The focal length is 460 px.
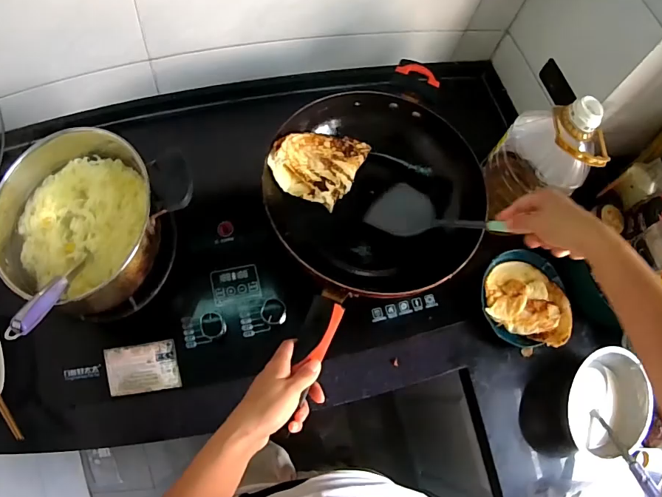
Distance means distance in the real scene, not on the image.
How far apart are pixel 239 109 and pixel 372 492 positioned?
1.962 ft

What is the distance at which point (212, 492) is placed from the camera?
371mm

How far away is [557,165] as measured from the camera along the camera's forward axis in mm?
603

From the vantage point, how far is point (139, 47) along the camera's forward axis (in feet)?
2.154

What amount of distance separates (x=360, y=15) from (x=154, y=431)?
0.776 metres

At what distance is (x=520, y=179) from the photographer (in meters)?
0.658

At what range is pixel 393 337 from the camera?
2.385ft

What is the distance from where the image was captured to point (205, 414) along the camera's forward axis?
64.5 cm

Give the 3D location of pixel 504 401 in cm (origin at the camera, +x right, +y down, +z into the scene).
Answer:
(29.6, 27.0, 71.7)

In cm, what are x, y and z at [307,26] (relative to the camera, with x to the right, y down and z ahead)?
(-4.5, -38.0, 71.3)

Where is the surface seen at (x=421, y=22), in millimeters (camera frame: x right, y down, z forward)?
(165, -420, 756)

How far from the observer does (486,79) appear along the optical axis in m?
0.935

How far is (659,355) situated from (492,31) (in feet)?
2.470

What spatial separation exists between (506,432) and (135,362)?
2.058ft

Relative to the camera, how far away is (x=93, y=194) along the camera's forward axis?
0.592 metres

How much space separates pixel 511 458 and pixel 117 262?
698 millimetres

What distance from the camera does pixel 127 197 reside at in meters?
0.598

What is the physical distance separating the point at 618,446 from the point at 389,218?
580mm
